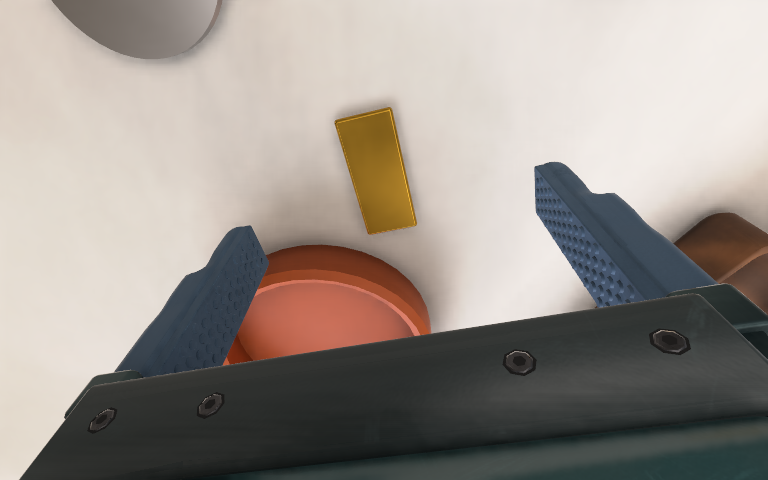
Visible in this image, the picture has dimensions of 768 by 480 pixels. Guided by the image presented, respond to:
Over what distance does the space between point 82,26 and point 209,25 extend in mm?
49

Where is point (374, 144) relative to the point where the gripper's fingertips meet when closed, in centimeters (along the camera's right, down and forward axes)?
(-0.7, -3.4, 1.9)

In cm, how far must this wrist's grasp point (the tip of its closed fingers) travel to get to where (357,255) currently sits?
5.4

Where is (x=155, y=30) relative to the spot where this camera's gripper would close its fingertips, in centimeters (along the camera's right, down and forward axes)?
(-9.0, -7.1, -0.6)

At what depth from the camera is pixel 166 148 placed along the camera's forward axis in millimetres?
177

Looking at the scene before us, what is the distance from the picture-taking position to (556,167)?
0.133m

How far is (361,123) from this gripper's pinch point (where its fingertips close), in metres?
0.046

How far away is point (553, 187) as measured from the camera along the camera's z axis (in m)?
0.123

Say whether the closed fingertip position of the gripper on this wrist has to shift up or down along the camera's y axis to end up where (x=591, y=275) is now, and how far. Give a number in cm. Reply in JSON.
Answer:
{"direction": "down", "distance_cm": 1.8}

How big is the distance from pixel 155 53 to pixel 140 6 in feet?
0.052

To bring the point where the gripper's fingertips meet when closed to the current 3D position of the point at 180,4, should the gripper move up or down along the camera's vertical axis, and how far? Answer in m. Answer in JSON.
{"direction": "up", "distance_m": 0.078}

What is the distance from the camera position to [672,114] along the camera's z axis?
16.5 cm

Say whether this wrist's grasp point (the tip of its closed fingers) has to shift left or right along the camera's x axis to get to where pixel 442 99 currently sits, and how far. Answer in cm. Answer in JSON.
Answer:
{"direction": "right", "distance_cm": 2.2}

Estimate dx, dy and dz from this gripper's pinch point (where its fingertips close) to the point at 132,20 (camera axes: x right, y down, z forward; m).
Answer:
(-0.098, -0.074, -0.007)

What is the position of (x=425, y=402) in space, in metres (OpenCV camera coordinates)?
(0.006, 0.023, 0.055)

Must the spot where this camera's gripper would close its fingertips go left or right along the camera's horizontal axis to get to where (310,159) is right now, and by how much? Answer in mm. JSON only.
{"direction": "left", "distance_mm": 37}

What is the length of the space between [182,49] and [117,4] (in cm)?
2.5

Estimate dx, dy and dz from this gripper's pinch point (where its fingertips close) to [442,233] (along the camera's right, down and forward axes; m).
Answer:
(0.028, 0.005, 0.046)

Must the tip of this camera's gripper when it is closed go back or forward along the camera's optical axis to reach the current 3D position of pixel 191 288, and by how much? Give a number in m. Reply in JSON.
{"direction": "back", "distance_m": 0.031}

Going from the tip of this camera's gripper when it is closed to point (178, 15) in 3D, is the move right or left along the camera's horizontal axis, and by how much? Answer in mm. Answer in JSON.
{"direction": "left", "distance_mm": 80}
